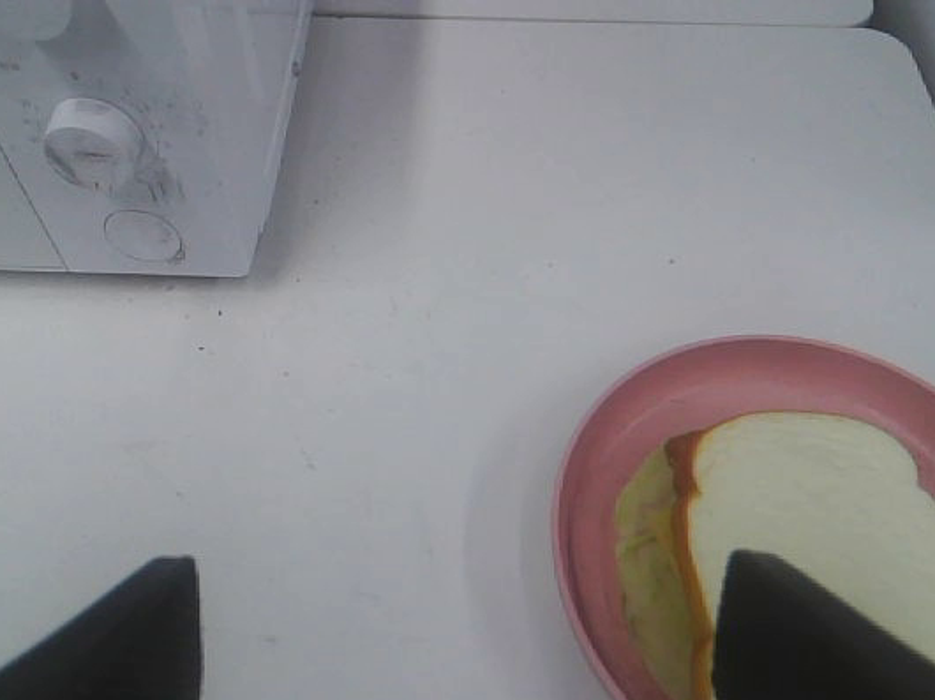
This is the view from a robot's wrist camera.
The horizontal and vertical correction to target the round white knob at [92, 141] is 5.6 in left and 1.5 in up.
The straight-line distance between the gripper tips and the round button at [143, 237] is 14.1 in.
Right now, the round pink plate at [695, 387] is 12.5 in from the gripper tips.
